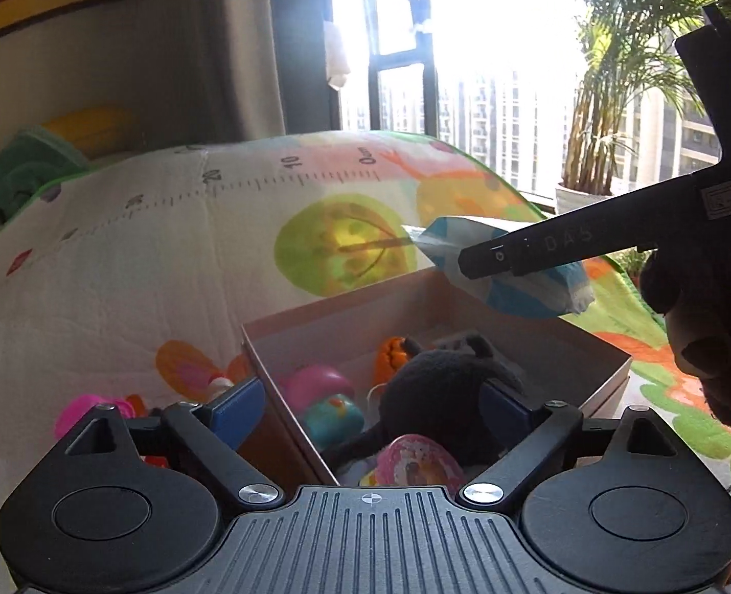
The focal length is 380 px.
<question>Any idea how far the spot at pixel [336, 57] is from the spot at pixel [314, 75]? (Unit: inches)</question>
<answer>about 18.8 inches</answer>
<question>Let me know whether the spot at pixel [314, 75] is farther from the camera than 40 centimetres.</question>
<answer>yes</answer>
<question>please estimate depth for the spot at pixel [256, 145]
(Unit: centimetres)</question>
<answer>about 50.3 centimetres</answer>
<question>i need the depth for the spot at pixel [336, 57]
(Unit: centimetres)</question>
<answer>about 125.7 centimetres</answer>
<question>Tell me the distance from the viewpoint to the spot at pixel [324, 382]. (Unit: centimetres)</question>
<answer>about 26.0 centimetres</answer>
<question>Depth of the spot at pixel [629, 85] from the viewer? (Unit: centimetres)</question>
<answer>about 116.5 centimetres</answer>
